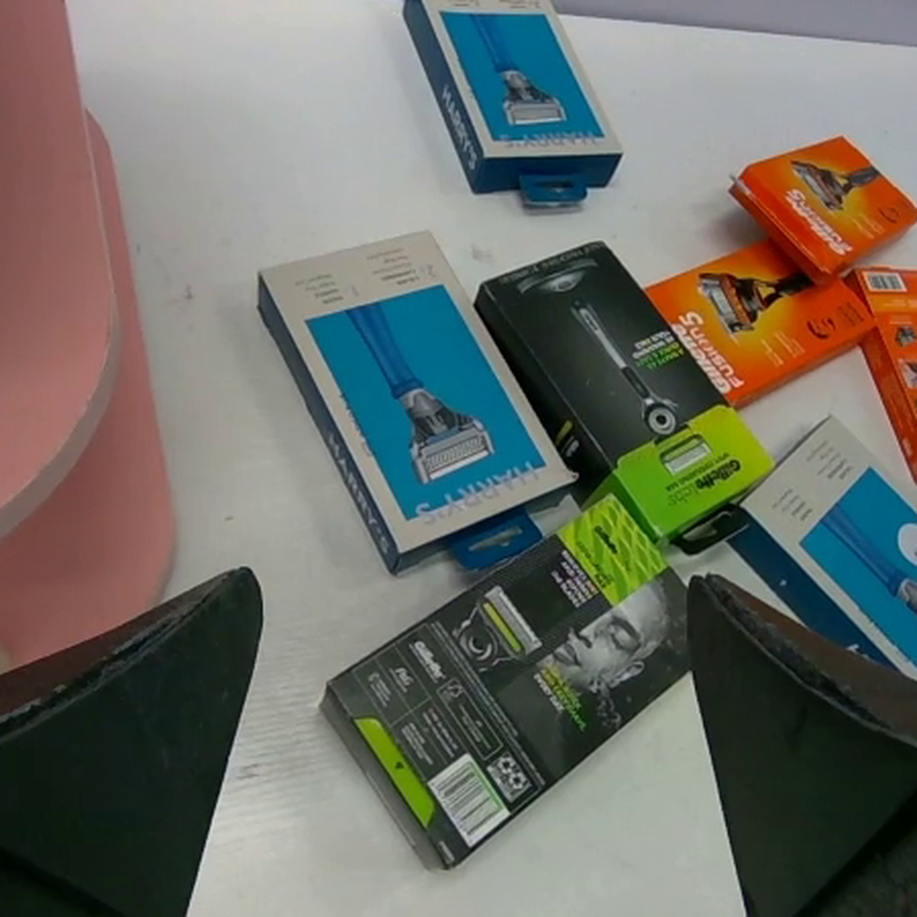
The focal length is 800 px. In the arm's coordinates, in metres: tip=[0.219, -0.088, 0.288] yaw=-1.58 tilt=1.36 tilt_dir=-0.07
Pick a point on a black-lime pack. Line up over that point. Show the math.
Black-lime pack: at (496, 693)
Where the gripper would land: (343, 771)
Offset right in the picture: about 0.062 m
Offset up in the picture: about 0.031 m
Picture right, in the arm's axes = (cos(yaw), sin(yaw)) = (cos(-1.58), sin(-1.58)) = (-0.009, -1.000)
Picture up, in the arm's axes = (-sin(yaw), cos(yaw)) = (1.000, -0.009)
Move = offset right * picture right + offset up * picture up = 0.062 * (-0.009, -1.000) + 0.031 * (1.000, -0.009) = (0.030, -0.062) m
Target = tip + move = (0.219, -0.088) + (0.030, -0.062) = (0.249, -0.150) m
Distance to move = sqrt(0.030^2 + (-0.062)^2) = 0.069 m
Already lined up (within 0.02 m)? 0.069 >= 0.02, so no
